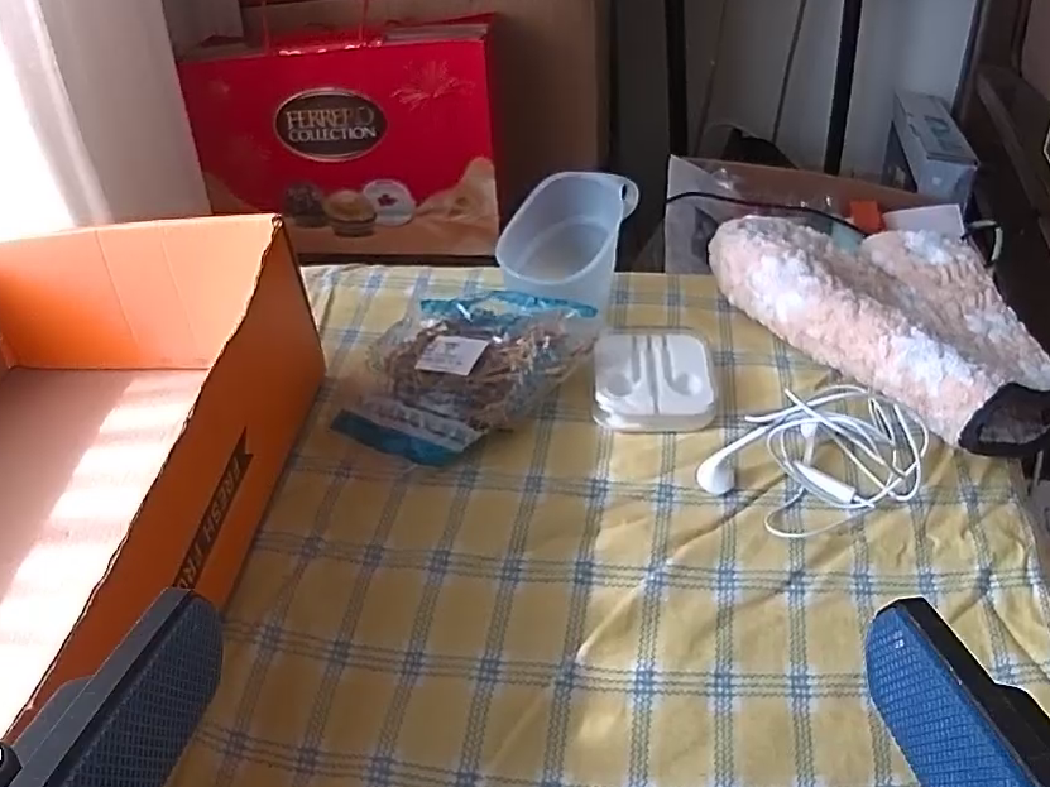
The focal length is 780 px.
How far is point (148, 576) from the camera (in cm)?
21.7
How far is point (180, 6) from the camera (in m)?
0.675
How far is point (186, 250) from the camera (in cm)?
35.2
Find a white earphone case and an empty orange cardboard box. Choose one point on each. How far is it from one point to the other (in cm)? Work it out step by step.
White earphone case: at (655, 383), depth ≈ 37.0 cm
Empty orange cardboard box: at (61, 406), depth ≈ 38.6 cm
Difference in the image plane ≈ 33.1 cm
Depth difference = 38.6 − 37.0 = 1.6 cm
Total distance = √(difference in the image plane² + depth difference²) = √(33.1² + 1.6²) = 33.1 cm
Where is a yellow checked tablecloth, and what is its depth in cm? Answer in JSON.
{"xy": [591, 671], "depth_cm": 26.9}
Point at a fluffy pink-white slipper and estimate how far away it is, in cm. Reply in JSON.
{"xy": [895, 317], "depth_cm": 32.5}
